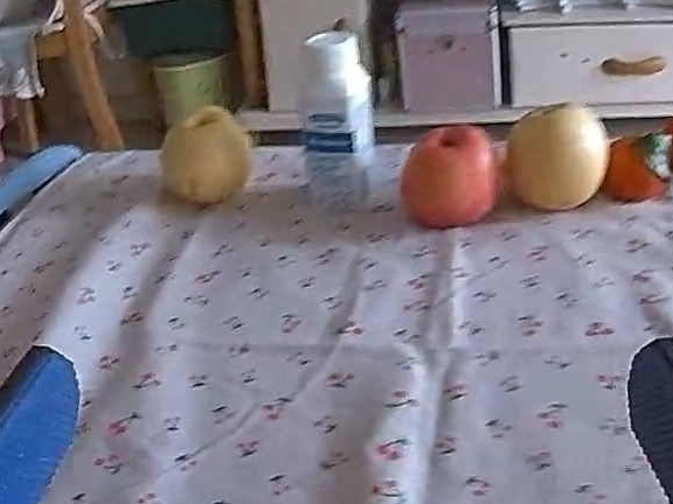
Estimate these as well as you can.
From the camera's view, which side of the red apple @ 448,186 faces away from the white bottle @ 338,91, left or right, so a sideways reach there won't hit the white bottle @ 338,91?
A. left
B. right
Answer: B
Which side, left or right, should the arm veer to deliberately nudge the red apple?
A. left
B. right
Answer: B
